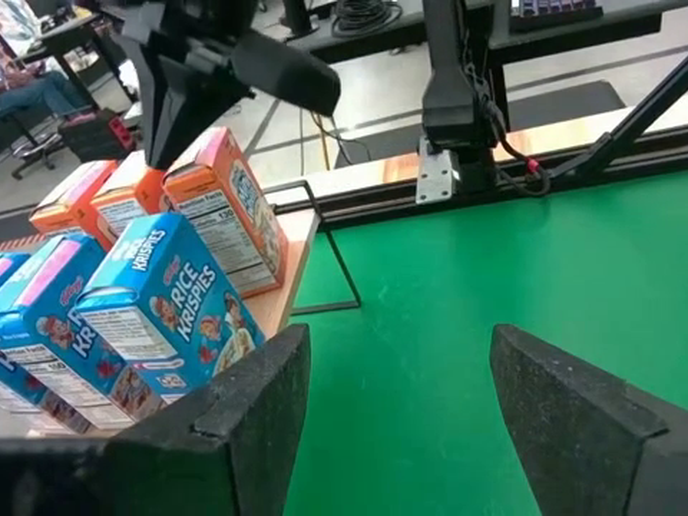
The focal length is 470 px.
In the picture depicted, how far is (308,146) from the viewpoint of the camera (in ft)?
9.577

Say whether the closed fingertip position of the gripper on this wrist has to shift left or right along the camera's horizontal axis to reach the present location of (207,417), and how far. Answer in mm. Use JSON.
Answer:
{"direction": "left", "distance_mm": 32}

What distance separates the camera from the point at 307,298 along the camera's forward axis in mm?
602

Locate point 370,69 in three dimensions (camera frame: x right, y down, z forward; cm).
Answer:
(20.6, -144.6, 356.5)

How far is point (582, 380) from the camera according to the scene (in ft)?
0.242

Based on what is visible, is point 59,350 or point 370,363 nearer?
point 59,350

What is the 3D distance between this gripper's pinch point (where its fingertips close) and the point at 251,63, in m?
0.187

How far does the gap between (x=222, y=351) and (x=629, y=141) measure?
20.68 inches

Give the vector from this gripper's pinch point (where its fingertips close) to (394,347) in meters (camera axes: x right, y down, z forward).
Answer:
(0.041, 0.076, 0.388)

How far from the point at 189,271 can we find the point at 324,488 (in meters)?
0.244

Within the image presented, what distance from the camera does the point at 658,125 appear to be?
612mm

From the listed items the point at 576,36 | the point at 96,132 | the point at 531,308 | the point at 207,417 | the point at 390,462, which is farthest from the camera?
the point at 96,132

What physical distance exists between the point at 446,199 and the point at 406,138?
207.7 cm

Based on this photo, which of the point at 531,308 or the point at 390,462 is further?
the point at 531,308

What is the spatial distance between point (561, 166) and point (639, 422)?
1.975 feet

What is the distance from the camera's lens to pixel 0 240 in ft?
10.980

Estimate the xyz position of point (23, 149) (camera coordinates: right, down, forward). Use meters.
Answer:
(-3.019, -1.019, 4.449)

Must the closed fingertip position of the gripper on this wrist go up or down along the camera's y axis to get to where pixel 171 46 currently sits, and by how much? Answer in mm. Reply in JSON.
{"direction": "up", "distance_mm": 147}

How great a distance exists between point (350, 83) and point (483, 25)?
2.765 meters

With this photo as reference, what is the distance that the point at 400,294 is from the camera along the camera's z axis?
1.813 feet

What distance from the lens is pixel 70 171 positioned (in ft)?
13.012

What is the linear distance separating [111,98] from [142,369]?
4.616m

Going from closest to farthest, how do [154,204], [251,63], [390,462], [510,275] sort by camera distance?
[251,63] < [154,204] < [390,462] < [510,275]

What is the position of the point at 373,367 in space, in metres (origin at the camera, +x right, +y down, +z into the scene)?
(0.031, 0.116, 0.487)

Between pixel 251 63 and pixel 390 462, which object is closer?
pixel 251 63

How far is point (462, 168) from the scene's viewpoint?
611 mm

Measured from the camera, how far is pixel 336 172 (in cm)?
81.5
